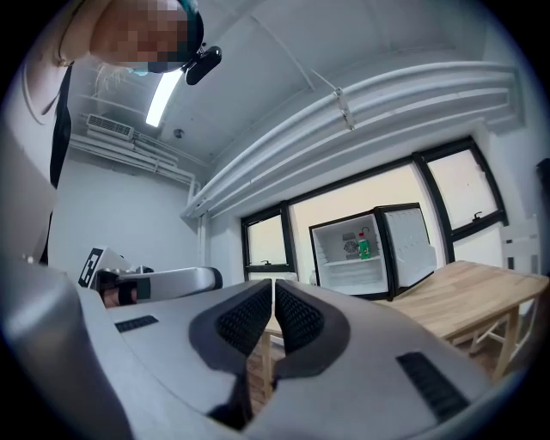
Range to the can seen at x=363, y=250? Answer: Its depth is about 651 mm.
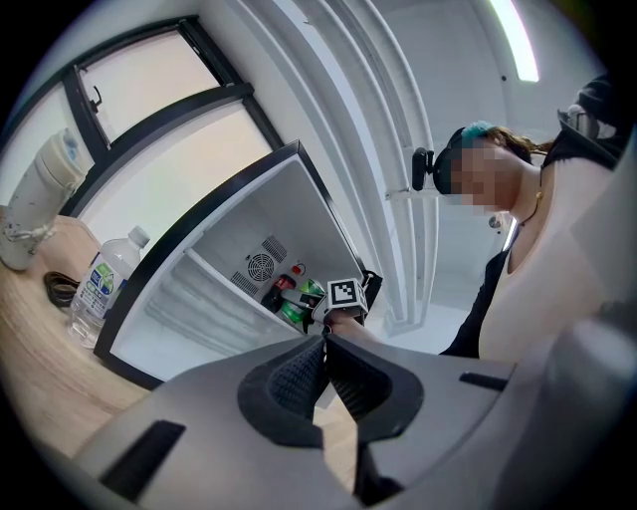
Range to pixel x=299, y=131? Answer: Its depth is about 748 mm.
